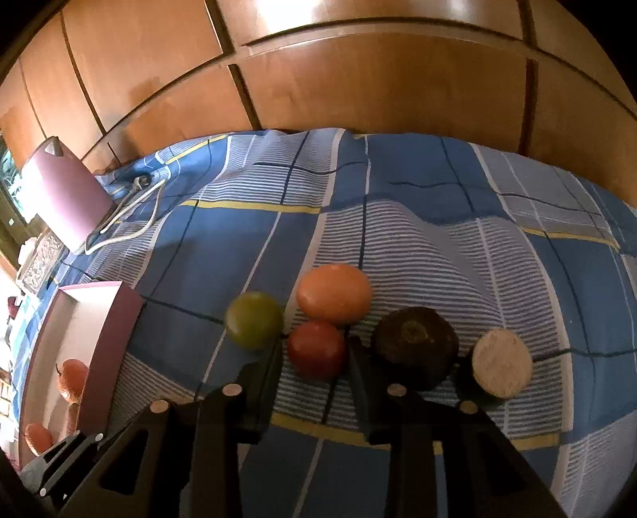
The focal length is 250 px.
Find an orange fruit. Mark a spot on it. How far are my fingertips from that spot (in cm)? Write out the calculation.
Where the fingertips would meet: at (314, 345), depth ≈ 12.9 cm
Orange fruit: at (333, 294), depth ≈ 11.9 cm
Forward = object depth - fingertip depth = 11.9 - 12.9 = -1.0 cm
Right of the fingertips ≈ 0.9 cm
Down from the fingertips ≈ -2.9 cm
Distance = √(forward² + right² + down²) = √((-1.0)² + 0.9² + (-2.9)²) = 3.2 cm
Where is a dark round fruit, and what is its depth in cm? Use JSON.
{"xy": [416, 347], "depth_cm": 9.8}
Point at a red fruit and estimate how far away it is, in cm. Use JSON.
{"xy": [317, 350], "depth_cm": 10.6}
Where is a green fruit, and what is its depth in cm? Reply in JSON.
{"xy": [254, 325], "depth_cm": 12.1}
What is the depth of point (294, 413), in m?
0.109
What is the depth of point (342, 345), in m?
0.110
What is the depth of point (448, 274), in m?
0.133
